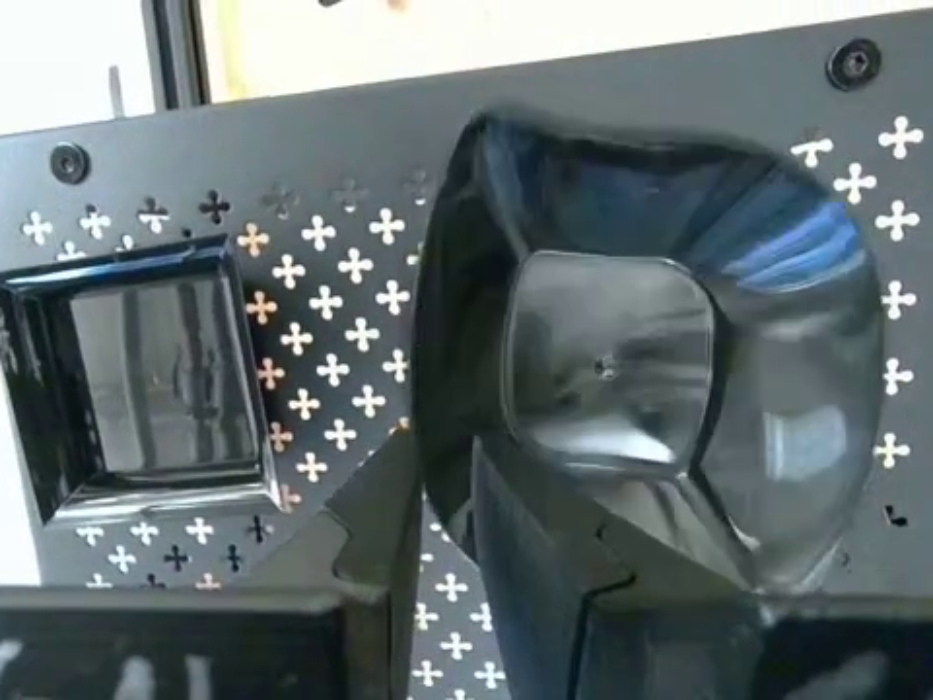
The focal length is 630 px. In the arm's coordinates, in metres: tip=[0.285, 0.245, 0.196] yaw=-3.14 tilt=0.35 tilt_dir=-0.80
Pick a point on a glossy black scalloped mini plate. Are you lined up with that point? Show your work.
Glossy black scalloped mini plate: at (687, 389)
Where the gripper would land: (480, 427)
Offset right in the picture ≈ 0.043 m
Offset up in the picture ≈ 0.009 m
Picture right, in the arm's axes = (cos(yaw), sin(yaw)) = (cos(-3.14), sin(-3.14)) = (-1.000, -0.002)
Picture up, in the arm's axes = (-sin(yaw), cos(yaw)) = (0.002, -1.000)
Move = offset right * picture right + offset up * picture up = 0.043 * (-1.000, -0.002) + 0.009 * (0.002, -1.000) = (-0.043, -0.009) m
New position = tip + move = (0.285, 0.245) + (-0.043, -0.009) = (0.242, 0.236) m
Length of the move = sqrt((-0.043)^2 + (-0.009)^2) = 0.044 m
Lined up (within 0.02 m)? 0.044 >= 0.02, so no
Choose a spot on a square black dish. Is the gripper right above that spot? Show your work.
Square black dish: at (137, 382)
Where the gripper would land: (480, 427)
Offset right in the picture ≈ -0.085 m
Offset up in the picture ≈ 0.008 m
Picture right, in the arm's axes = (cos(yaw), sin(yaw)) = (cos(-3.14), sin(-3.14)) = (-1.000, -0.002)
Picture up, in the arm's axes = (-sin(yaw), cos(yaw)) = (0.002, -1.000)
Move = offset right * picture right + offset up * picture up = -0.085 * (-1.000, -0.002) + 0.008 * (0.002, -1.000) = (0.085, -0.008) m
New position = tip + move = (0.285, 0.245) + (0.085, -0.008) = (0.370, 0.237) m
Length of the move = sqrt(0.085^2 + (-0.008)^2) = 0.085 m
Lined up (within 0.02 m)? 0.085 >= 0.02, so no
